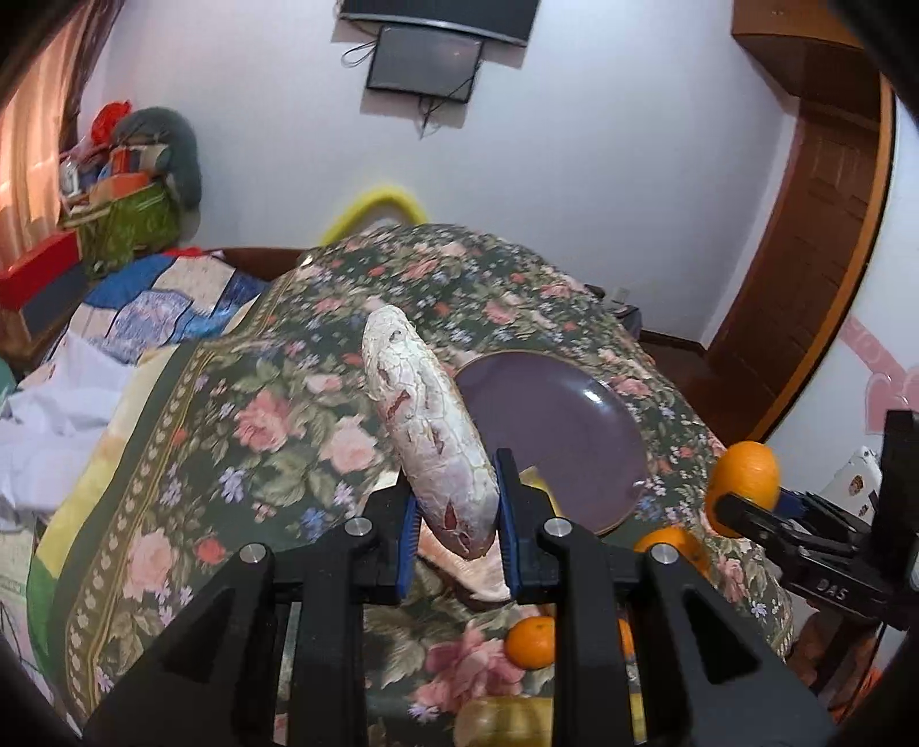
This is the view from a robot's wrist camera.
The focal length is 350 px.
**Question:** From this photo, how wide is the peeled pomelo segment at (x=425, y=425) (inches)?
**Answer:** 0.9 inches

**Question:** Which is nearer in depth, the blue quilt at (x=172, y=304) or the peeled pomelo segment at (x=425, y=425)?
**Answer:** the peeled pomelo segment

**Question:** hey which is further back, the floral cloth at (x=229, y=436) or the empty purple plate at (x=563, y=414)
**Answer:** the empty purple plate

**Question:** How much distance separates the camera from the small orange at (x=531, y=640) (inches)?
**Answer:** 5.7 inches

